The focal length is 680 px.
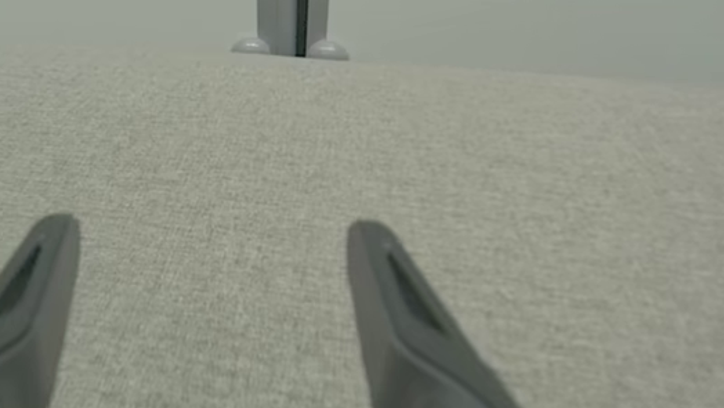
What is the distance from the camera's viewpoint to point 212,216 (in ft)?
0.674

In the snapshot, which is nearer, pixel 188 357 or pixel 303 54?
pixel 188 357

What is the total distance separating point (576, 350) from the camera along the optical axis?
7.05 inches

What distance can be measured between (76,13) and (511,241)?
53.2 cm

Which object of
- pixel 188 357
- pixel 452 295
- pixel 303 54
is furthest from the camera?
pixel 303 54

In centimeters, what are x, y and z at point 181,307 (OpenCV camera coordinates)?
(-4.7, 2.7, 17.3)

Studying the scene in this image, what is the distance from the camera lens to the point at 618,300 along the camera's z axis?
0.640ft

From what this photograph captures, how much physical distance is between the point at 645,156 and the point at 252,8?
41.2 cm

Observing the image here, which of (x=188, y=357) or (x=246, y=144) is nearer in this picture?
(x=188, y=357)

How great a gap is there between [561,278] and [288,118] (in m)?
0.117

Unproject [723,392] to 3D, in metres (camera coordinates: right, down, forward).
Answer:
(0.082, 0.043, 0.174)

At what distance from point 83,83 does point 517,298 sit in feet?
0.662

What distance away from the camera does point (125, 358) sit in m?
0.158

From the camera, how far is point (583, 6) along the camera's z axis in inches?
22.56

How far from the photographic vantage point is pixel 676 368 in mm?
178

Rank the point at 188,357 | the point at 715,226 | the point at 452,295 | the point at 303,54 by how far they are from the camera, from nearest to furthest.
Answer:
the point at 188,357, the point at 452,295, the point at 715,226, the point at 303,54

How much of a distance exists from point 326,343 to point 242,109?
0.422 feet

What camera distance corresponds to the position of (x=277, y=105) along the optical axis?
27.3 cm

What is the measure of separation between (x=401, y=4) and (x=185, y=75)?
1.062 ft

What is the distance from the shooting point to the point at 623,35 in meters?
0.585

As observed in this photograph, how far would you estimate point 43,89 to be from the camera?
27.4cm

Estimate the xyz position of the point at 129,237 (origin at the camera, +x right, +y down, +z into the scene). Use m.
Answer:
(-0.069, 0.010, 0.194)
